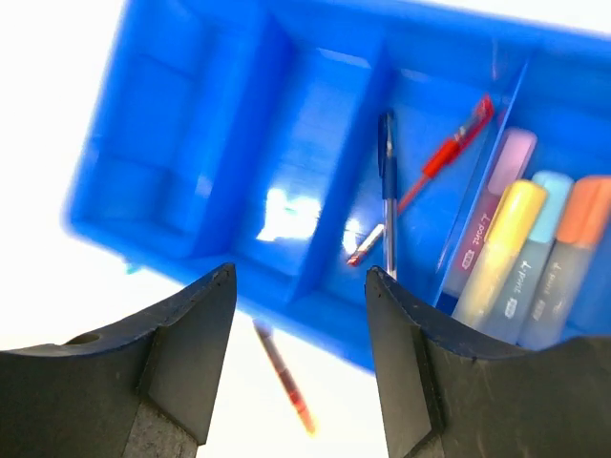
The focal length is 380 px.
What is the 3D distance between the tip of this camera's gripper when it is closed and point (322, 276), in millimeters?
140

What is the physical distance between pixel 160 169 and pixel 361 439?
27.4 cm

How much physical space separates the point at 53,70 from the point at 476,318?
445 millimetres

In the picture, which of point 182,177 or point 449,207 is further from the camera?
point 182,177

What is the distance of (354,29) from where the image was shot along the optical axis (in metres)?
0.234

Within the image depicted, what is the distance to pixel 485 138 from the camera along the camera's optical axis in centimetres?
25.6

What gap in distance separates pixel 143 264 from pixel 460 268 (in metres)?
0.208

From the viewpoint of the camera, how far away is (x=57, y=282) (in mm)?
371

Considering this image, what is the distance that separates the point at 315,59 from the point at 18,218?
0.344 meters

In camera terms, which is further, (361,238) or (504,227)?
(361,238)

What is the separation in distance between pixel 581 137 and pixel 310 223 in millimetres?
193

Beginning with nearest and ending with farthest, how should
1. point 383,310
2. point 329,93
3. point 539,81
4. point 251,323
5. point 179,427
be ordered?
1. point 179,427
2. point 383,310
3. point 539,81
4. point 329,93
5. point 251,323

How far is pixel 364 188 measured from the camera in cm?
28.2

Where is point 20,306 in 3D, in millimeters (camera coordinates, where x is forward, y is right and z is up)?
(385, -305, -84)

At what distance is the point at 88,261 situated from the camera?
1.181ft

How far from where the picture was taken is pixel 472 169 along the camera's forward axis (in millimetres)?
261

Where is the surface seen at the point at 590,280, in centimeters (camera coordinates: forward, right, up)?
(22.5, 16.8, -3.3)

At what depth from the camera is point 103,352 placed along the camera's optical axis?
0.208ft

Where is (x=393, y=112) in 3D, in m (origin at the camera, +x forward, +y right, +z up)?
(0.275, 0.059, 0.084)

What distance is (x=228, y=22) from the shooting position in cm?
29.4

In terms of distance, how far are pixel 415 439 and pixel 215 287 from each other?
0.236ft

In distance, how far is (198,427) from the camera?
10.3 centimetres

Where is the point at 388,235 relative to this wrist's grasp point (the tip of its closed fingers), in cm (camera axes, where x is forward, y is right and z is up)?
(11.8, 5.9, 1.3)

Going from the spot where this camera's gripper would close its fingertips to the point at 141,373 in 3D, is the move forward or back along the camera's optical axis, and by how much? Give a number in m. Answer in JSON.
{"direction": "back", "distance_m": 0.078}

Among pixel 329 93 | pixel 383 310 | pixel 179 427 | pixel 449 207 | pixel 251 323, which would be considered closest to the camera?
pixel 179 427

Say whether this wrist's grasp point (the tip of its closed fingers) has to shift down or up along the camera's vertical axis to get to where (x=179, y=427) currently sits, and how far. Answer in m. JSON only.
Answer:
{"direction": "down", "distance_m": 0.029}

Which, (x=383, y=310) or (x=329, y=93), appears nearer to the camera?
(x=383, y=310)
